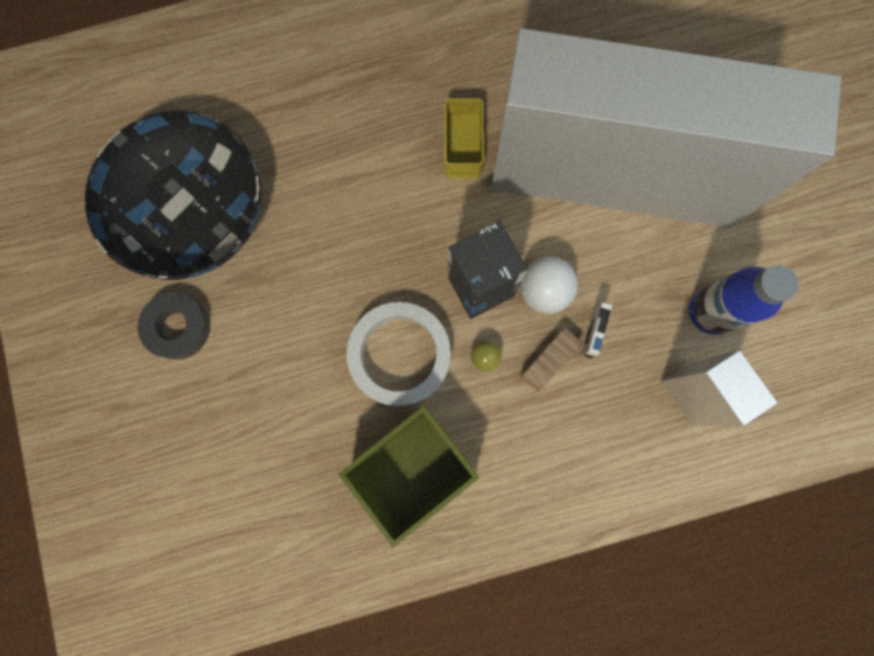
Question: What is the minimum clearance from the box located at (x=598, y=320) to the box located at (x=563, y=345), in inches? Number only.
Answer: 0.2

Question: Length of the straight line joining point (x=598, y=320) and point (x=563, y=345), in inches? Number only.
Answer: 1.7

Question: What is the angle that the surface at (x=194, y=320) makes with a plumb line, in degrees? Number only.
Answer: 89

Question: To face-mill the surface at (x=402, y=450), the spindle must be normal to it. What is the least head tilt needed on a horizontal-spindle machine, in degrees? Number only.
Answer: 90

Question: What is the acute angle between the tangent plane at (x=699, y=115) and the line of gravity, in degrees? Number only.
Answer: 90

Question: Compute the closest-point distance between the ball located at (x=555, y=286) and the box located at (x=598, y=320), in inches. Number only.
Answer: 1.0

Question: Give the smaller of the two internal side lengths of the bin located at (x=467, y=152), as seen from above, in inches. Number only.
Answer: 1.4

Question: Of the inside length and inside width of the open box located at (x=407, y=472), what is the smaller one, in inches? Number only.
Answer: 2.8

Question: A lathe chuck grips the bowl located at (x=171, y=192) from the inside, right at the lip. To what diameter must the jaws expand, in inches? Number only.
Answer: 6.8

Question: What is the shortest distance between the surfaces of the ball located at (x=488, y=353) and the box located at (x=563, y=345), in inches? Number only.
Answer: 1.0

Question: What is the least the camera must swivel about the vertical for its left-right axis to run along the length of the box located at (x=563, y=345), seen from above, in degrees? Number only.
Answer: 48

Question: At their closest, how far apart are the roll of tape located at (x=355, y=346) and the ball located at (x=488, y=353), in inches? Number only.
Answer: 0.8

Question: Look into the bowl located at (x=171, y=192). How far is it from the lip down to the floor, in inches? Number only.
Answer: 1.8

